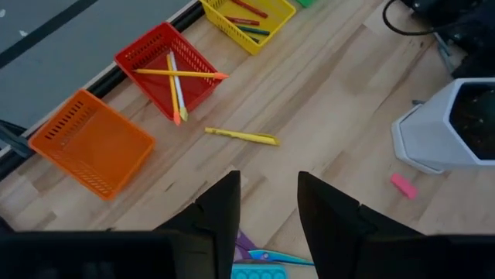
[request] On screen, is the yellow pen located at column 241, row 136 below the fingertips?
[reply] no
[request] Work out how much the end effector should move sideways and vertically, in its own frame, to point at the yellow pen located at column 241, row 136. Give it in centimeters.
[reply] left: 2.5, down: 8.9
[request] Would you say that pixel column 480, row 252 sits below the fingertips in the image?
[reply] yes
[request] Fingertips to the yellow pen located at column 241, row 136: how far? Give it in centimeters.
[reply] 34.2
